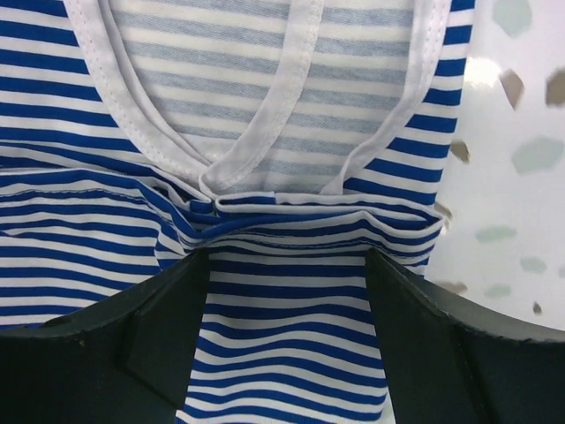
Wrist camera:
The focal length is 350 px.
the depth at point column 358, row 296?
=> The depth is 155 millimeters.
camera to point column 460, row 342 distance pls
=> Around 69 millimeters.
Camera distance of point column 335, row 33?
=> Somewhere near 127 millimeters.
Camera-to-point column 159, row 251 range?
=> The depth is 151 millimeters.
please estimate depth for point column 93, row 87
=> 134 millimeters or so.
